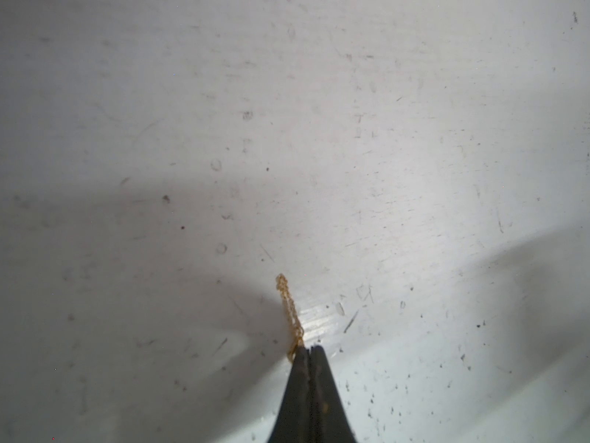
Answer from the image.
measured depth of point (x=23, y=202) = 0.075 metres
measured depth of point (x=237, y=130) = 0.094 metres
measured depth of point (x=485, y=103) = 0.144 metres
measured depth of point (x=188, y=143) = 0.089 metres
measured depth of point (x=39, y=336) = 0.078 metres
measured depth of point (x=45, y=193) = 0.077 metres
